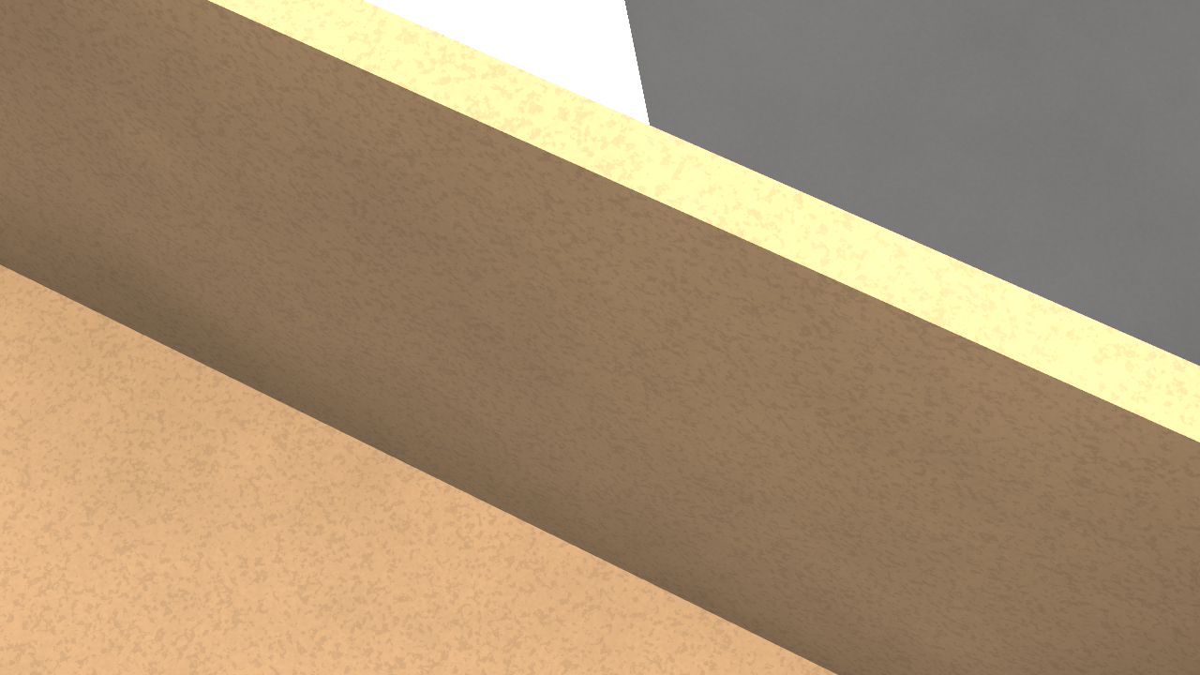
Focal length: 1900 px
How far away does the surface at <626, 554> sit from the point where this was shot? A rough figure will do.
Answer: From the viewpoint of this photo, the surface at <626, 554> is 30 centimeters away.
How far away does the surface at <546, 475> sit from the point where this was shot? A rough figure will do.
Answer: From the viewpoint of this photo, the surface at <546, 475> is 29 centimeters away.
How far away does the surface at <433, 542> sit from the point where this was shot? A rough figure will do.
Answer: From the viewpoint of this photo, the surface at <433, 542> is 31 centimeters away.
